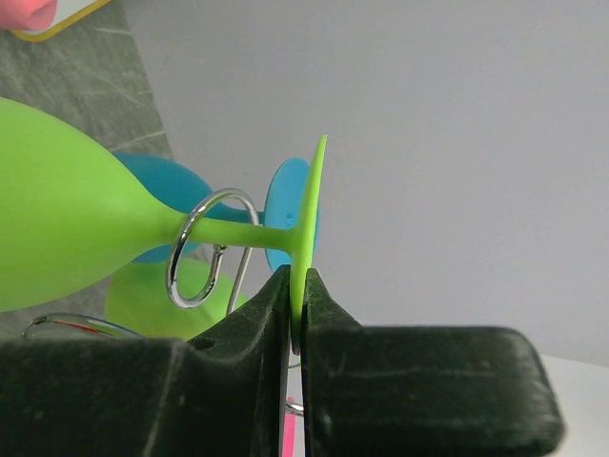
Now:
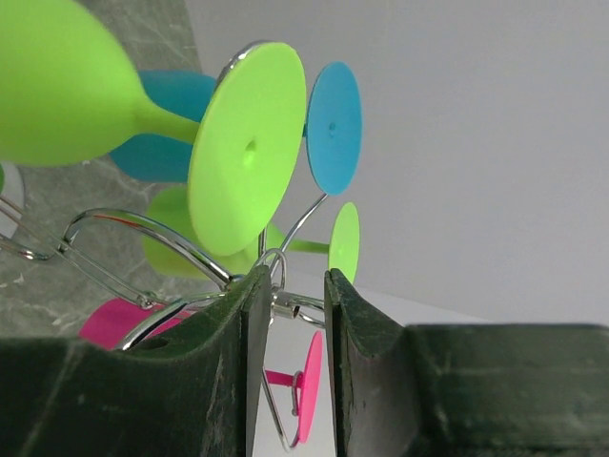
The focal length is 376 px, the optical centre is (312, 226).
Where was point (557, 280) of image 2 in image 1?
[514, 297]
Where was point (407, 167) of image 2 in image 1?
[368, 200]
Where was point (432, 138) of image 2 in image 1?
[390, 173]
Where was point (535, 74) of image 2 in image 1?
[480, 115]
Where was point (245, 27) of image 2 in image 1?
[200, 72]
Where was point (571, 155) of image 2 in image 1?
[518, 186]
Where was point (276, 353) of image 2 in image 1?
hidden
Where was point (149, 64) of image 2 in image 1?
[102, 115]
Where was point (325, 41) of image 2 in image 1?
[281, 85]
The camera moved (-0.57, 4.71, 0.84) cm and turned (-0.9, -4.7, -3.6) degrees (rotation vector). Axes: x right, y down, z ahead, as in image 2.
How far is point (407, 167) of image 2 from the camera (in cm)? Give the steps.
Same point in image 1: (368, 200)
Lens distortion: small
Without the rotation = (368, 200) rotated by (0.9, 4.7, 3.6) degrees = (402, 198)
Parallax in y = 198 - 167 = 31 px
Pixels from centre = 198 - 226 = -28 px
Depth = (focal length * move down - pixels from centre * move ahead) / parallax = (376 * 4.71 - (-28) * 0.84) / 31 = (1770.96 - (-23.52)) / 31 = 1794.48 / 31 = 57.9 cm
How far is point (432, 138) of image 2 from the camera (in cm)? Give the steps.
Same point in image 1: (390, 173)
Lens distortion: small
Without the rotation = (390, 173) rotated by (0.9, 4.7, 3.6) degrees = (426, 172)
Parallax in y = 172 - 138 = 34 px
Pixels from centre = 172 - 226 = -54 px
Depth = (focal length * move down - pixels from centre * move ahead) / parallax = (376 * 4.71 - (-54) * 0.84) / 34 = (1770.96 - (-45.36)) / 34 = 1816.32 / 34 = 53.4 cm
